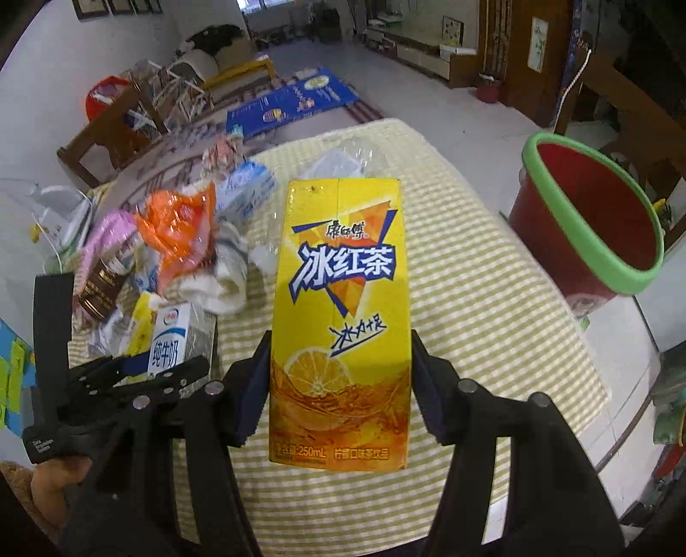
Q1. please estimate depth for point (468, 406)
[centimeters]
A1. About 6.3 centimeters.

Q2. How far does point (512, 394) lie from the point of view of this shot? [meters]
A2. 0.164 meters from the camera.

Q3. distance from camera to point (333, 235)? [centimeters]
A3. About 10.8 centimeters.

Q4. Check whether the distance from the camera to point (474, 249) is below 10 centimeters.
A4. Nope.

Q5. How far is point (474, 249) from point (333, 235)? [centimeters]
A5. approx 18.4 centimeters

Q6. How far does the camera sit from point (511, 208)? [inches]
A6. Close to 44.7 inches.

